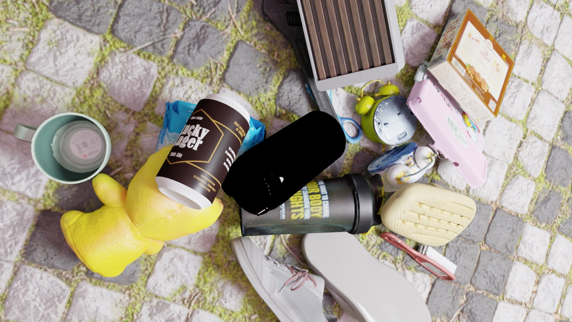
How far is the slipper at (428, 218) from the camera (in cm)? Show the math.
Opposite edges: (387, 199), (466, 227)
Actual span across the view ~ 13.9 cm
Span in the image = sqrt((466 - 387)**2 + (227 - 199)**2) = 84 px
Focal length ~ 410 px
Depth = focal length * actual span / span in the image = 410 * 13.9 / 84 = 67.8 cm
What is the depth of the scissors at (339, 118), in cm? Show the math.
Opposite edges: (306, 83), (357, 143)
Actual span across the view ~ 13.1 cm
Span in the image = sqrt((357 - 306)**2 + (143 - 83)**2) = 79 px
Depth = focal length * actual span / span in the image = 410 * 13.1 / 79 = 68.0 cm
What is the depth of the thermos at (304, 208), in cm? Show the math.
Opposite edges: (239, 208), (380, 206)
Actual span across the view ~ 21.8 cm
Span in the image = sqrt((380 - 239)**2 + (208 - 206)**2) = 141 px
Depth = focal length * actual span / span in the image = 410 * 21.8 / 141 = 63.4 cm
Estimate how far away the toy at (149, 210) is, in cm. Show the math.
Opposite edges: (89, 269), (220, 199)
Actual span across the view ~ 19.5 cm
Span in the image = sqrt((220 - 89)**2 + (269 - 199)**2) = 149 px
Depth = focal length * actual span / span in the image = 410 * 19.5 / 149 = 53.7 cm
